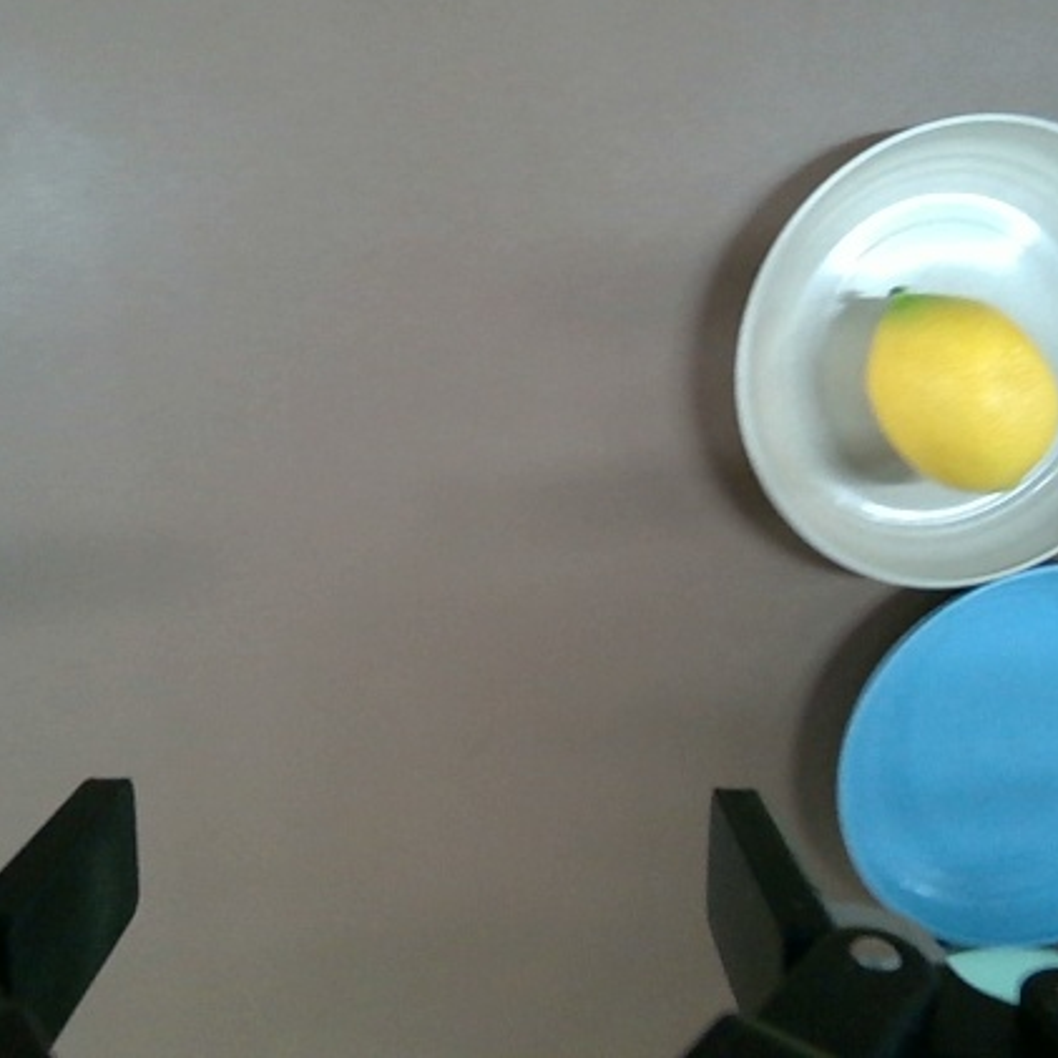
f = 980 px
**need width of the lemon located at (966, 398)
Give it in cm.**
7.2

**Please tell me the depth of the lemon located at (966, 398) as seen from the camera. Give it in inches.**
14.4

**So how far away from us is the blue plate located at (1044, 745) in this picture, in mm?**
469

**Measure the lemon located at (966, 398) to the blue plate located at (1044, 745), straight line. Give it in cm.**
21.2

